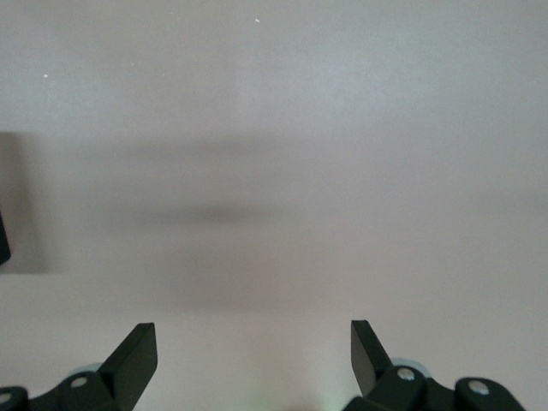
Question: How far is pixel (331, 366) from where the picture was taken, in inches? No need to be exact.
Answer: ~25 inches

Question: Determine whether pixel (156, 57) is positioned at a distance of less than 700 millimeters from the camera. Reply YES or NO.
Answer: YES

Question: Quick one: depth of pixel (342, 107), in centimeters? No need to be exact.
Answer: ~50 centimeters

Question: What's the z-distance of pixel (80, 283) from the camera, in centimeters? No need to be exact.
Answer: ~61 centimeters

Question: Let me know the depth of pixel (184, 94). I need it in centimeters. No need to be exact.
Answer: ~51 centimeters

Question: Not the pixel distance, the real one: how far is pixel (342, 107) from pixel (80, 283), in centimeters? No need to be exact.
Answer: ~56 centimeters

